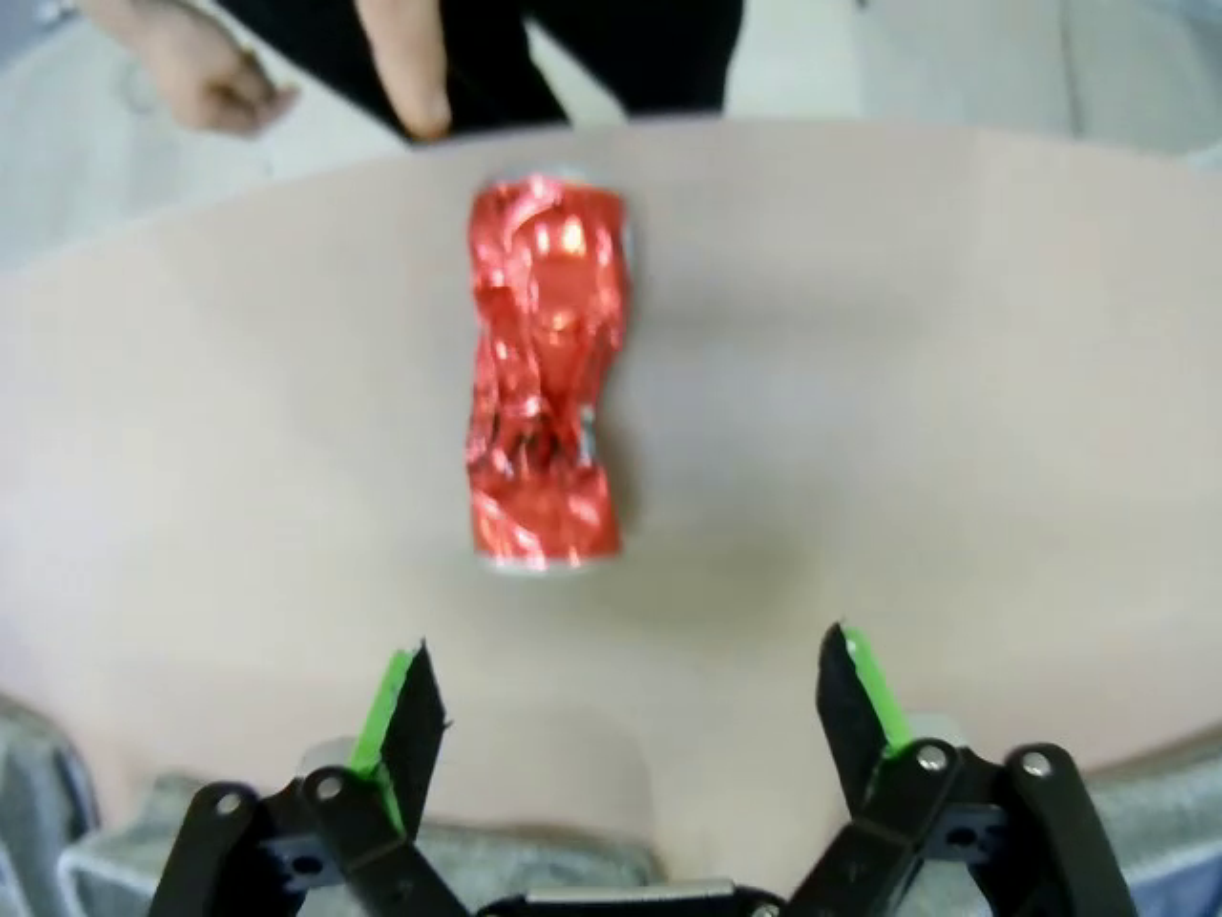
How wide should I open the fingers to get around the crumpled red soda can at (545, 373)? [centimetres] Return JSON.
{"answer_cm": 4.4}
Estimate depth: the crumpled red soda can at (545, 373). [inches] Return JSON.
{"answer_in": 8.5}
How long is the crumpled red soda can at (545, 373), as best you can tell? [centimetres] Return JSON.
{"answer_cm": 12.2}
